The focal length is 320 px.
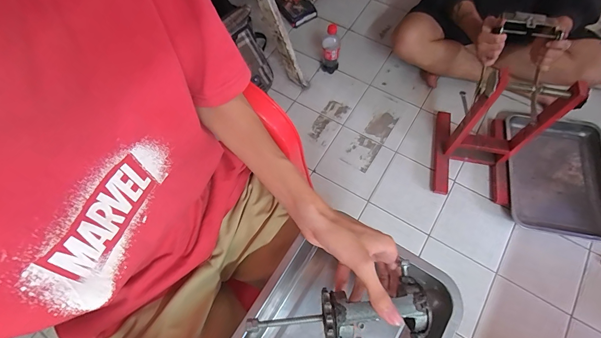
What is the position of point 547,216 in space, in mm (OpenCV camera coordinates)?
(783, 149, 1025)

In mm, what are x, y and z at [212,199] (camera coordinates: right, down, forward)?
(-129, 45, 481)

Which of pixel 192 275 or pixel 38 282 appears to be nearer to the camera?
pixel 38 282

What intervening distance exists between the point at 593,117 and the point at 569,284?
26.27 inches

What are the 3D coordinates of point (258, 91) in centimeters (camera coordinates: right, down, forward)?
(-6.5, -12.2, 50.4)

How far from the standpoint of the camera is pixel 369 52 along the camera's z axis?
1350 millimetres

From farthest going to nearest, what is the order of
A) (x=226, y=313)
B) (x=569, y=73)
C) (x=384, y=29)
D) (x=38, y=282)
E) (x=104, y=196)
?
(x=384, y=29) → (x=569, y=73) → (x=226, y=313) → (x=104, y=196) → (x=38, y=282)

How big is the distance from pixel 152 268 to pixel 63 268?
0.438 ft

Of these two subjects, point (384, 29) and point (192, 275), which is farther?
point (384, 29)

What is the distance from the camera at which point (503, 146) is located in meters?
0.994

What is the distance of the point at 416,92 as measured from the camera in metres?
1.277

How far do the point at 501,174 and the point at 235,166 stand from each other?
938mm

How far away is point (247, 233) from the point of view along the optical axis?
1.628 feet

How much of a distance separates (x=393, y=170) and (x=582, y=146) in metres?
0.691

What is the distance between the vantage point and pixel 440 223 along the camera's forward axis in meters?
1.025

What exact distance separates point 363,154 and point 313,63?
0.463m

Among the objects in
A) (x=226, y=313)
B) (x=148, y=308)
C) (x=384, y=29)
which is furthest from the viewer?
(x=384, y=29)

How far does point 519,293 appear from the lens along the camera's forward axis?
0.941 metres

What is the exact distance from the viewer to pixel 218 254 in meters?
0.483

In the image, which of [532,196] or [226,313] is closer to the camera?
[226,313]

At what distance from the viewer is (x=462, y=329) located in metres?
0.902

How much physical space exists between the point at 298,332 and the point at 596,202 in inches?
45.98

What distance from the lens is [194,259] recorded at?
0.453 m
